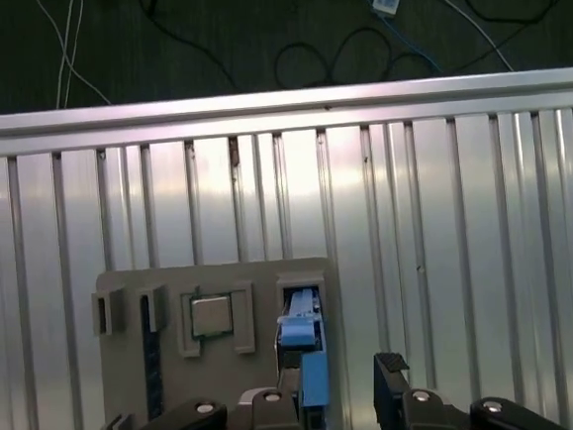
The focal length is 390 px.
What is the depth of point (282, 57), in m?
1.196
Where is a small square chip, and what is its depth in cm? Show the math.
Location: (212, 318)
Edge pixels: (192, 317), (231, 314)
Span in the image = √((231 − 192)² + (317 − 314)²) = 39 px
Actual span ≈ 3.2 cm
Distance = focal length × actual span ÷ span in the image = 390 × 3.2 ÷ 39 = 32.0 cm
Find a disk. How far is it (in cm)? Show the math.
Location: (314, 373)
Edge pixels: (313, 352), (315, 406)
Span in the image = √((315 − 313)² + (406 − 352)²) = 54 px
Actual span ≈ 2.7 cm
Distance = focal length × actual span ÷ span in the image = 390 × 2.7 ÷ 54 = 19.5 cm
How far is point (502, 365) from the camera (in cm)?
35.4
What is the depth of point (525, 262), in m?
0.357
